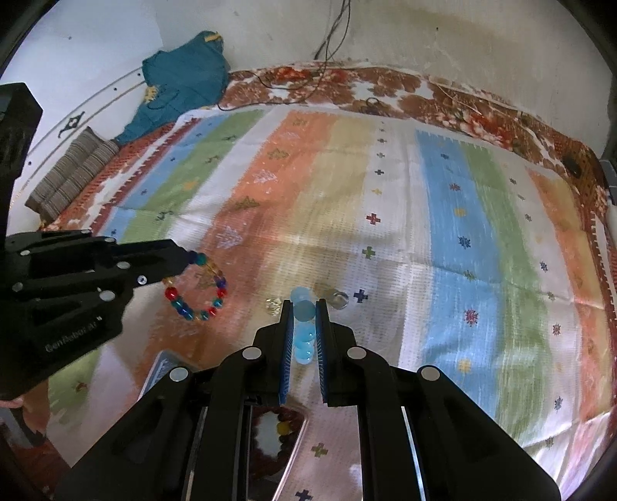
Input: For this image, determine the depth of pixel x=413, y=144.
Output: 43.7 cm.
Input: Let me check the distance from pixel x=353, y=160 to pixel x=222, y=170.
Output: 24.4 cm.
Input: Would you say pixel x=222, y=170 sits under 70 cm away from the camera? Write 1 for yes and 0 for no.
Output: 1
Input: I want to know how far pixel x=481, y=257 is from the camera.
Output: 27.2 cm.
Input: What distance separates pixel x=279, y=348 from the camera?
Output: 8.2 cm.
